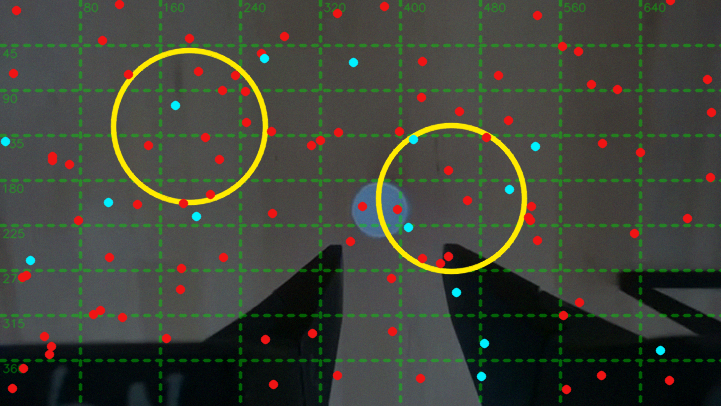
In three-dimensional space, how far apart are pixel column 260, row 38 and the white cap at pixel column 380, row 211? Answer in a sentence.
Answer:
Going straight from pixel column 260, row 38 to the white cap at pixel column 380, row 211 covers 13.9 cm.
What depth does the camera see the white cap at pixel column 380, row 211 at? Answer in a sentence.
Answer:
The white cap at pixel column 380, row 211 lies at roughly 17.5 cm from the camera.
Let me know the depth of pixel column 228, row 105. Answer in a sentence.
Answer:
The image puts pixel column 228, row 105 at a depth of 23.4 cm.
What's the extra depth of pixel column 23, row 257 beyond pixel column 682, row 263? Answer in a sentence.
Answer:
The distance from the camera to pixel column 23, row 257 exceeds that to pixel column 682, row 263 by 4.1 cm.
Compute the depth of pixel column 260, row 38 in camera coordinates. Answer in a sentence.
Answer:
Looking through the camera, pixel column 260, row 38 is about 22.7 cm away.
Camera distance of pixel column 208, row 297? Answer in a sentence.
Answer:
In this image, the depth of pixel column 208, row 297 is roughly 25.3 cm.
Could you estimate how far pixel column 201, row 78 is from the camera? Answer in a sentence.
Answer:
From where the picture was taken, pixel column 201, row 78 is about 23.4 cm away.
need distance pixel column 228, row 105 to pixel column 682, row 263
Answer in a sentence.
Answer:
The 3D distance between pixel column 228, row 105 and pixel column 682, row 263 comes to 30.2 cm.
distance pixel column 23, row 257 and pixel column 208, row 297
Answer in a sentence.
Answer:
Measured in 3D, the distance from pixel column 23, row 257 to pixel column 208, row 297 is 14.4 cm.
